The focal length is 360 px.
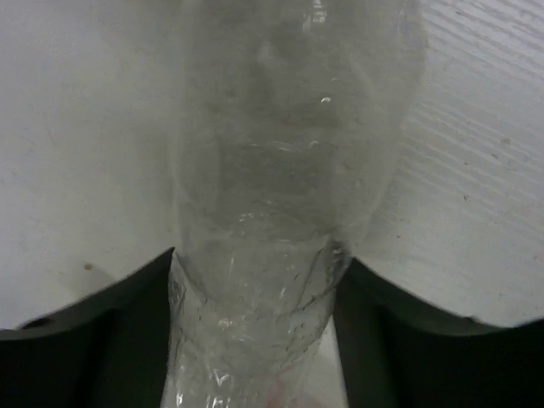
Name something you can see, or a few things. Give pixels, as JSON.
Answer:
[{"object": "clear unlabelled bottle", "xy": [285, 150]}]

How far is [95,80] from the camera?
0.146 meters

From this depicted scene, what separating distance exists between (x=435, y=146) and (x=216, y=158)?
80mm

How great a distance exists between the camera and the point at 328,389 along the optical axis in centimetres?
19.7

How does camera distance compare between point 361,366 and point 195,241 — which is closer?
point 361,366

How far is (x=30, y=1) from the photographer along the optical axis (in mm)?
137

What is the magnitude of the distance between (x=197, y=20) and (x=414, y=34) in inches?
2.80

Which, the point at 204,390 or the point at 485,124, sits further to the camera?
the point at 204,390

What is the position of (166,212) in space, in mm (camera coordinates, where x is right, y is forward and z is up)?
(-50, 168, -4)

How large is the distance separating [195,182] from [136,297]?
0.060m

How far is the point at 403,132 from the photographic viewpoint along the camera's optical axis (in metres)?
0.128

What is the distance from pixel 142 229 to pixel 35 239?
71 millimetres

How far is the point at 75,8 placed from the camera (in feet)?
0.442

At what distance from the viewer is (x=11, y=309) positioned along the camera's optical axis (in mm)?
232

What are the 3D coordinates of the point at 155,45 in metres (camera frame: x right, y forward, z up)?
(-0.044, 0.134, 0.060)

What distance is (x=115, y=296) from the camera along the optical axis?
9.2 cm

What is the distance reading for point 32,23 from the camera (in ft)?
0.463

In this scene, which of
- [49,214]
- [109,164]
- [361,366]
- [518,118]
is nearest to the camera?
[361,366]
